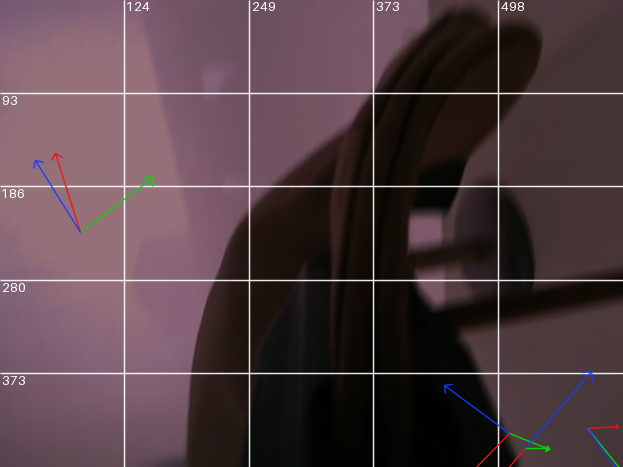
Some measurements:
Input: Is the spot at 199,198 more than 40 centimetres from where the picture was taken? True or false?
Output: true
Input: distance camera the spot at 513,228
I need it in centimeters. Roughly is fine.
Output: The spot at 513,228 has a depth from the camera of 39 centimetres.
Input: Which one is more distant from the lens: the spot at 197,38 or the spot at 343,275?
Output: Of the spot at 197,38 and the spot at 343,275, the one sitting further away is the spot at 197,38.
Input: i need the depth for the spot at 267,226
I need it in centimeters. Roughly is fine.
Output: The distance between the lens and the spot at 267,226 is 12 centimetres.
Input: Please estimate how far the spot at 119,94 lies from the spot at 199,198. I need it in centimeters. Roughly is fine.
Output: The distance from the spot at 119,94 to the spot at 199,198 is 21 centimetres.
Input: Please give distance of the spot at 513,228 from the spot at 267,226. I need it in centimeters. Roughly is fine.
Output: The spot at 513,228 and the spot at 267,226 sit about 35 centimetres from each other.
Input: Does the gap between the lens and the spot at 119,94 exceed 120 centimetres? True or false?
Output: false
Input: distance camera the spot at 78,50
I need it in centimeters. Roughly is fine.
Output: The spot at 78,50 appears at a camera distance of 59 centimetres.
